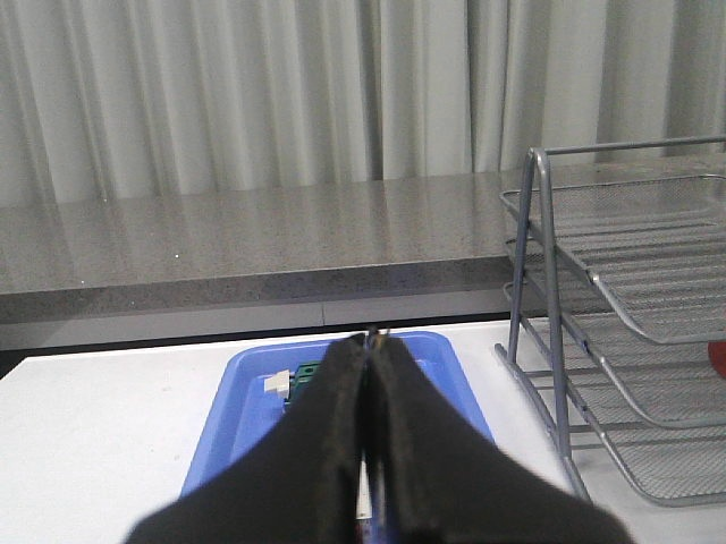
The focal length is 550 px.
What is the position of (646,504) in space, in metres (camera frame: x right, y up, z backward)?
(0.221, -0.203, -0.440)

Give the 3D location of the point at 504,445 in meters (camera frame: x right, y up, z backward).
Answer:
(0.131, -0.186, -0.523)

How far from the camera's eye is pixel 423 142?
1279mm

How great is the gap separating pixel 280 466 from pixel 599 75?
4.352 feet

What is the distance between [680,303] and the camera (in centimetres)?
44.3

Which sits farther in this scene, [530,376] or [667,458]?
[530,376]

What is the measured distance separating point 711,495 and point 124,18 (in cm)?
131.8

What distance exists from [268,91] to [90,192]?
496 millimetres

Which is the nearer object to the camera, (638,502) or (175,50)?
(638,502)

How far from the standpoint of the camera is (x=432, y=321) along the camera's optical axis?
0.78 m

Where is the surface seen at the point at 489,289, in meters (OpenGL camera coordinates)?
(0.172, -0.058, -0.763)

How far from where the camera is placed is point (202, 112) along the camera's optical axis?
4.210 feet

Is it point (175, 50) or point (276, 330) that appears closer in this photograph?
point (276, 330)

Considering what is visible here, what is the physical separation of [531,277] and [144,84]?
1.05 meters

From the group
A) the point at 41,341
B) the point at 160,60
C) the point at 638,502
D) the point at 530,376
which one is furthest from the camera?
the point at 160,60

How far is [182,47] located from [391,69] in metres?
0.46

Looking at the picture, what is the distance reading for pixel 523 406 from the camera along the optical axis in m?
0.58

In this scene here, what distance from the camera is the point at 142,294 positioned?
74.9 cm

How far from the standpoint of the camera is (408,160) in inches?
51.86

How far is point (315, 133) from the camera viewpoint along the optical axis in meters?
1.28

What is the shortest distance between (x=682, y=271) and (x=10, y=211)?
1.36 m

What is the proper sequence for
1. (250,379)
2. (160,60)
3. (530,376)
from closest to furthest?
1. (530,376)
2. (250,379)
3. (160,60)

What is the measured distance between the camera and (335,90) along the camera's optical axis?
126.2 cm
